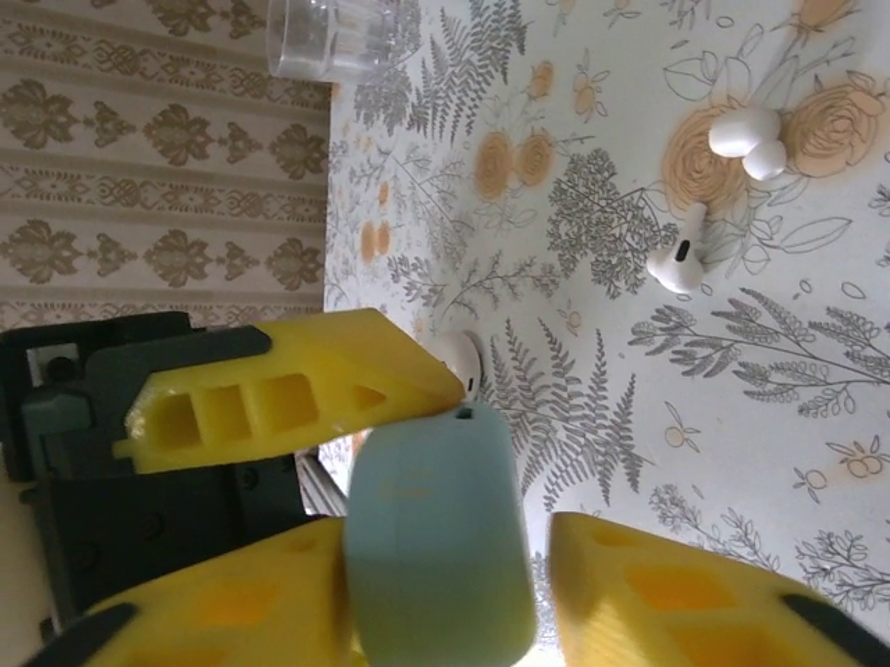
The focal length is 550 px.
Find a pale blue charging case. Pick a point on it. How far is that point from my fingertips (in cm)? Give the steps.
Where the fingertips would meet: at (455, 539), depth ≈ 9.3 cm
Pale blue charging case: at (437, 552), depth ≈ 7.5 cm
Forward = object depth − fingertip depth = 7.5 − 9.3 = -1.8 cm
Right of the fingertips ≈ -0.3 cm
Down from the fingertips ≈ -0.5 cm
Total distance = √(forward² + right² + down²) = √((-1.8)² + (-0.3)² + (-0.5)²) = 1.9 cm
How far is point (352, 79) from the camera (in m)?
0.47
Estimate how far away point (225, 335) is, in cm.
10.0
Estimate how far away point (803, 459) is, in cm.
16.8
